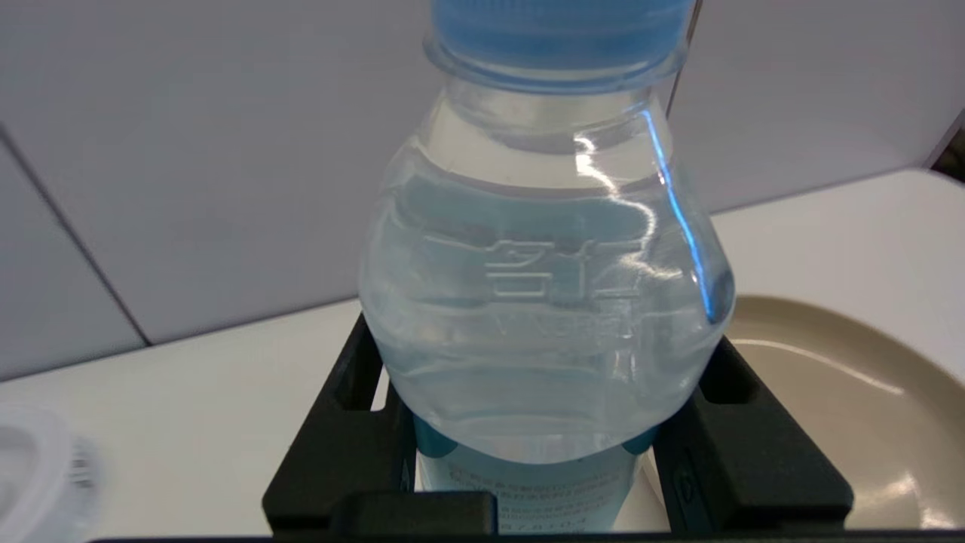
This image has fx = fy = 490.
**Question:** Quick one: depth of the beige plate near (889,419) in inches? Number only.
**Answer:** 12.3

